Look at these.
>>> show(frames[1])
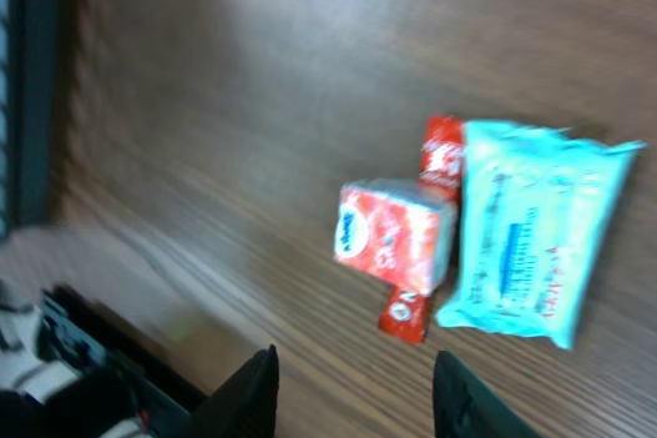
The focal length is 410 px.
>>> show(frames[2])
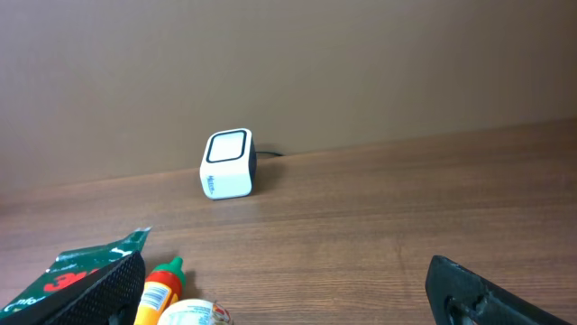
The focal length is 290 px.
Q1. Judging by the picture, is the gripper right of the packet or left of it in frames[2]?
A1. Right.

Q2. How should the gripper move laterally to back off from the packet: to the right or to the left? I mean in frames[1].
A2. Left.

